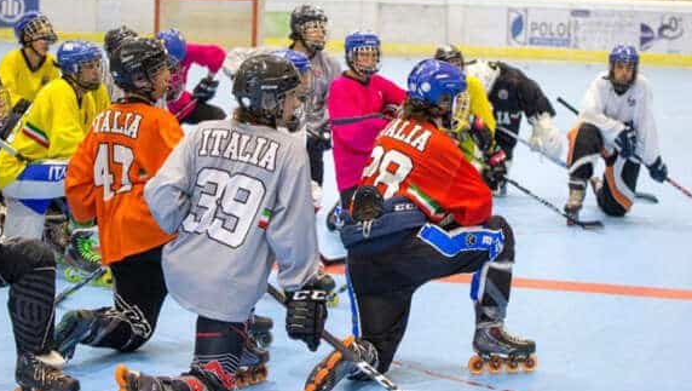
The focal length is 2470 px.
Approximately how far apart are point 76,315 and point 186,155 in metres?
1.64

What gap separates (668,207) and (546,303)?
18.5 ft

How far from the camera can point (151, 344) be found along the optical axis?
1061cm

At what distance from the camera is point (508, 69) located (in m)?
18.3

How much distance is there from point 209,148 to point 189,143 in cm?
8

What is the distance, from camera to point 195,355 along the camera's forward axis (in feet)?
27.7

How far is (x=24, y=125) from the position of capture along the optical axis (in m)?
12.1

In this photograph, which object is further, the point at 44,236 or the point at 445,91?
the point at 44,236

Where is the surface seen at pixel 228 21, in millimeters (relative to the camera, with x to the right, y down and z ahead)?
(-1861, -2749, 38942)

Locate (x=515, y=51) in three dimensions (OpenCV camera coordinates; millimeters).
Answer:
(2610, -2211, 37836)

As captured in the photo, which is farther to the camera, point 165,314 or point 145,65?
point 165,314

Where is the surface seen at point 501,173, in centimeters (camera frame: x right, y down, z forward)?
(85, -12, 1348)

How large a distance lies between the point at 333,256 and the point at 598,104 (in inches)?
131

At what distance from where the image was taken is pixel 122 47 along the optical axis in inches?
365

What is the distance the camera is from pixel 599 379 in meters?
9.90

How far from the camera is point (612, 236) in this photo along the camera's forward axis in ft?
51.7

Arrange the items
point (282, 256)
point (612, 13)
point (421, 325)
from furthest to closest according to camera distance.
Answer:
point (612, 13)
point (421, 325)
point (282, 256)

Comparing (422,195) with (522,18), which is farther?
(522,18)

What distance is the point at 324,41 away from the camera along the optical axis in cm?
1406

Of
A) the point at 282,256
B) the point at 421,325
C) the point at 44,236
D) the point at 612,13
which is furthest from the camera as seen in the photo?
the point at 612,13

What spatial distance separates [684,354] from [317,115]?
440 centimetres

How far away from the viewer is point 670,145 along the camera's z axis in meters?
22.9

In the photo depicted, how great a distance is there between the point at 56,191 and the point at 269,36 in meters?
26.8
